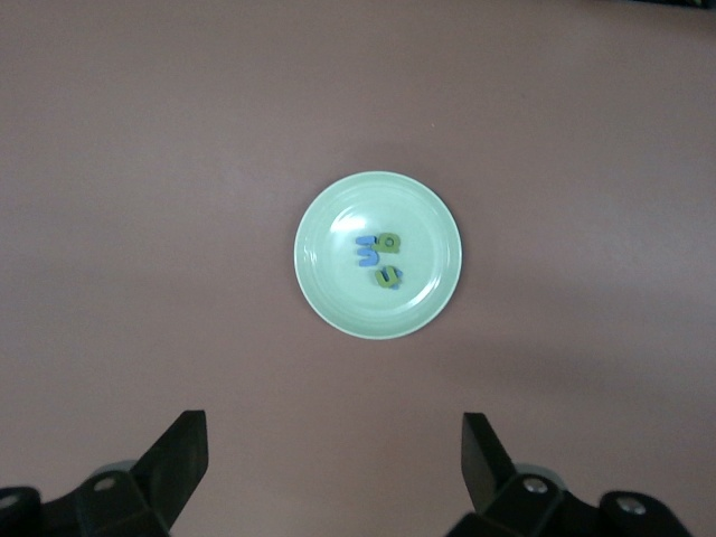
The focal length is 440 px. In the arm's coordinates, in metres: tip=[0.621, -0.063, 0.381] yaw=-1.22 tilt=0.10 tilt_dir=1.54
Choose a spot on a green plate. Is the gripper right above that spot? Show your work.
Green plate: at (384, 291)
Going straight down, the gripper lands at: (381, 306)
Gap right in the picture ≈ 0.003 m
Gap up in the picture ≈ 0.020 m
Picture right, in the arm's axes = (cos(yaw), sin(yaw)) = (cos(-1.22), sin(-1.22)) = (0.344, -0.939)
Picture up, in the arm's axes = (-sin(yaw), cos(yaw)) = (0.939, 0.344)
Move = gap right · picture right + gap up · picture up = 0.003 · (0.344, -0.939) + 0.020 · (0.939, 0.344) = (0.020, 0.004) m
New position = tip + move = (0.621, -0.063) + (0.020, 0.004) = (0.641, -0.059) m
Distance to move = √(0.020² + 0.004²) = 0.02040 m
Lined up (within 0.02 m)? 0.02040 ≥ 0.02, so no
